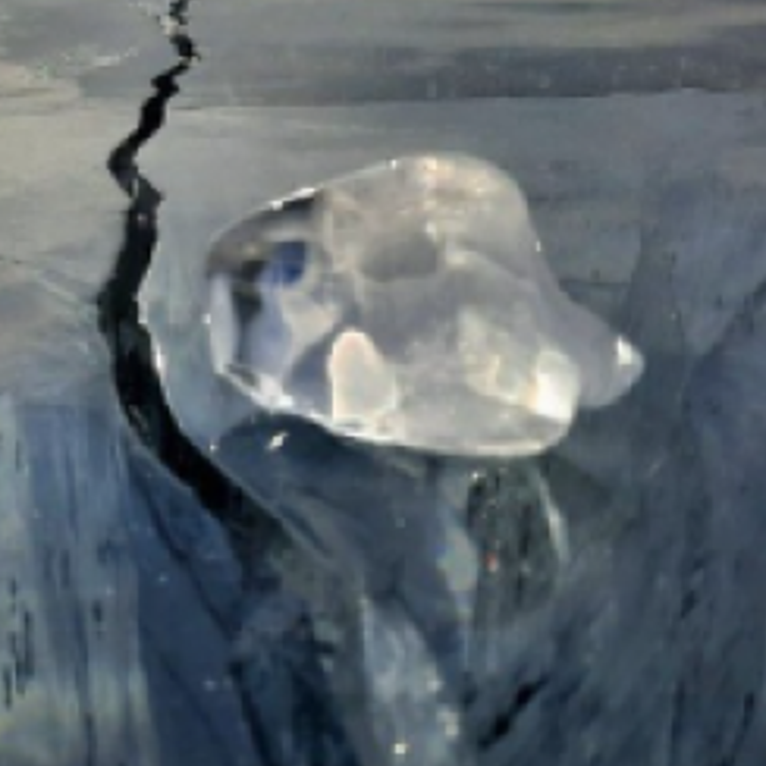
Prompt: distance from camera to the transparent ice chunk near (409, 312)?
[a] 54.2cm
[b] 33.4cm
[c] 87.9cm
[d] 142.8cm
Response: [c]

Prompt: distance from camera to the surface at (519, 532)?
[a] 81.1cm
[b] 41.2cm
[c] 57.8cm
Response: [a]

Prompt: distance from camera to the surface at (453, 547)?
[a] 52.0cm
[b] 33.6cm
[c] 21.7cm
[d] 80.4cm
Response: [d]

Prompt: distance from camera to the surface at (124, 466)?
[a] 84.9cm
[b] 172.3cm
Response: [a]

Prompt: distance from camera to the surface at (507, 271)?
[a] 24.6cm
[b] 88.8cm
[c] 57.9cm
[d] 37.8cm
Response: [b]

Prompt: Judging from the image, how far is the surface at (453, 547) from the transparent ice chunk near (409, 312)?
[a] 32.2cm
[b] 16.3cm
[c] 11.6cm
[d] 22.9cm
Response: [c]

